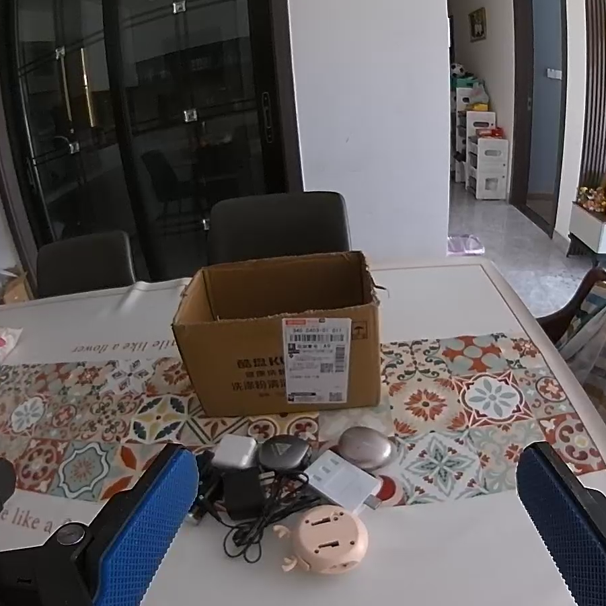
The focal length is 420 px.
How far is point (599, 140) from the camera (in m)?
2.16
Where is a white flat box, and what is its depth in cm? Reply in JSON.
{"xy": [344, 483], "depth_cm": 41.3}
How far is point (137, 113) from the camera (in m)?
1.44
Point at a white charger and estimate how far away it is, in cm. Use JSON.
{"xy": [235, 451], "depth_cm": 43.9}
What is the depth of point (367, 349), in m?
0.47
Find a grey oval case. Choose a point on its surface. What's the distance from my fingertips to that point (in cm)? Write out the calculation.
Where the fingertips would meet: at (360, 446), depth ≈ 12.9 cm
Grey oval case: at (366, 448), depth ≈ 43.7 cm
Ahead = object depth - fingertip depth = 43.7 - 12.9 = 30.8 cm
Right of the fingertips ≈ 0.9 cm
Down from the fingertips ≈ 8.9 cm
Straight-line distance = sqrt(ahead^2 + right^2 + down^2) = sqrt(30.8^2 + 0.9^2 + 8.9^2) = 32.1 cm
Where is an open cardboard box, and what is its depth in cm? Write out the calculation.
Location: (284, 340)
Edge pixels: (177, 343), (378, 327)
Size in the image = sqrt((378 - 177)^2 + (343 - 327)^2) = 202 px
Physical size ≈ 23.2 cm
Depth = focal length * physical size / size in the image = 420 * 23.2 / 202 = 48.2 cm
